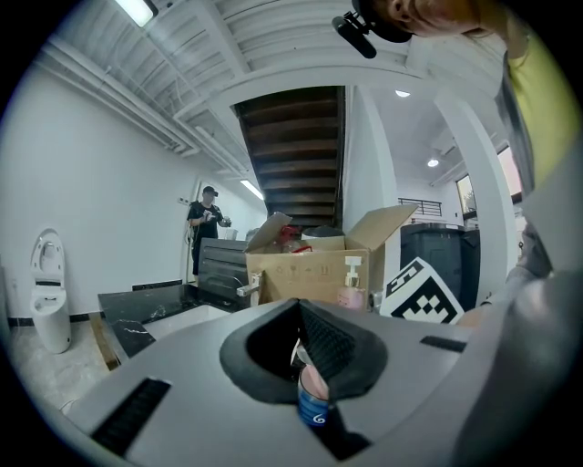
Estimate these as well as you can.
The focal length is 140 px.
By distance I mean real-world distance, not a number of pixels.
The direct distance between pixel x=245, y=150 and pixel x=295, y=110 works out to 4 feet.
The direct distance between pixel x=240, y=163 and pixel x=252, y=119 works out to 4 feet.
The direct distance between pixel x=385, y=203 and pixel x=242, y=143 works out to 7 feet.
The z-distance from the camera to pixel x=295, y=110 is 4 feet.
